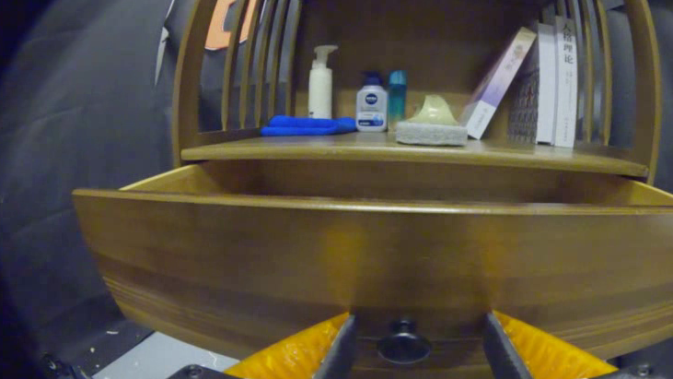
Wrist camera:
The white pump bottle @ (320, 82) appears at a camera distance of 21.2 inches.
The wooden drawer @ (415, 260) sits 4.9 inches from the camera.
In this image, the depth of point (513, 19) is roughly 17.7 inches.
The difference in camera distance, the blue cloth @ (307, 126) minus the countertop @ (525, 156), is 10.1 inches.
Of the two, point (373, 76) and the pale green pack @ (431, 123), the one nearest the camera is the pale green pack @ (431, 123).
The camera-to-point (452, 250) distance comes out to 4.7 inches.
